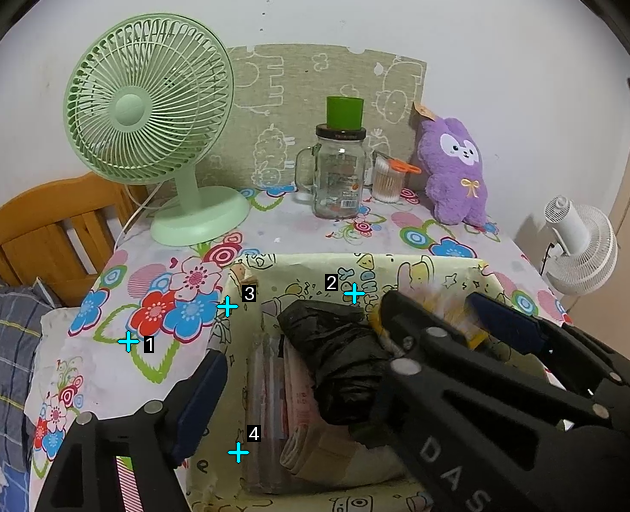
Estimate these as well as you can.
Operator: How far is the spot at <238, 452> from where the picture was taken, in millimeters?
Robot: Relative to the camera, the spot at <238, 452> sits at a depth of 103 millimeters.
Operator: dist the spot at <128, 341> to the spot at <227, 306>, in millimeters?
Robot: distance from the spot at <128, 341> to the spot at <227, 306> is roughly 174 millimeters
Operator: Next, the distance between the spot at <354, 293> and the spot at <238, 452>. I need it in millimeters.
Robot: The estimated distance from the spot at <238, 452> to the spot at <354, 293> is 130 millimeters.
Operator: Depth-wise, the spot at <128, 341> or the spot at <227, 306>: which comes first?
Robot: Comparing how far the spot at <128, 341> and the spot at <227, 306> are from the camera, the nearer is the spot at <227, 306>.
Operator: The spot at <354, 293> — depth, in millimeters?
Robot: The depth at the spot at <354, 293> is 187 millimeters.
